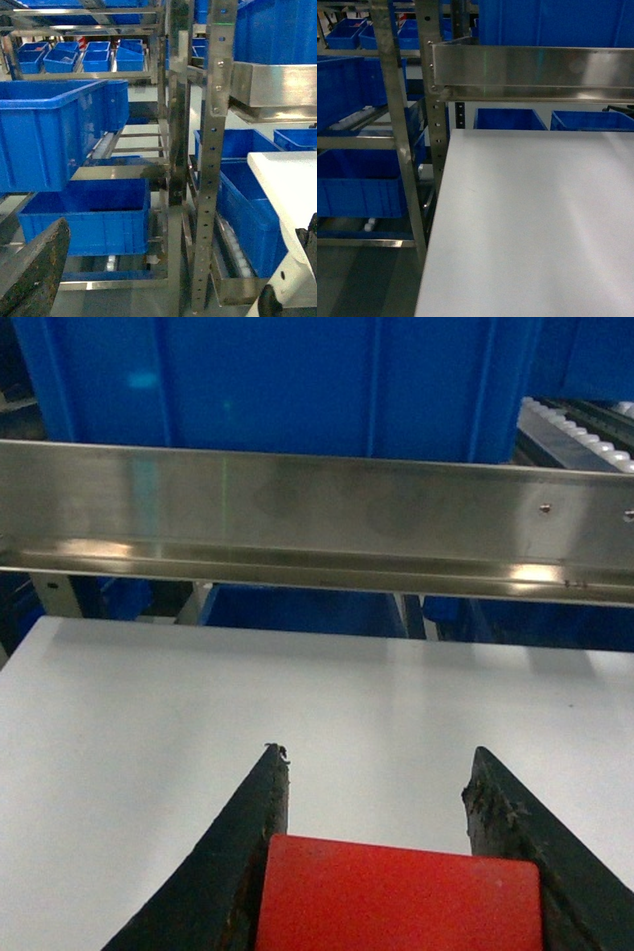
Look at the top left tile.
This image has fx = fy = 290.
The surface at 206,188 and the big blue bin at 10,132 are 0.480 meters apart.
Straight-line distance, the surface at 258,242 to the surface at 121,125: 0.587 meters.
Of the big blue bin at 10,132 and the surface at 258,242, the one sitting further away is the surface at 258,242.
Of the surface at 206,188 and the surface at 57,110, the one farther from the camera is the surface at 206,188.
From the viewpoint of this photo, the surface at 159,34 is 1.147 meters away.
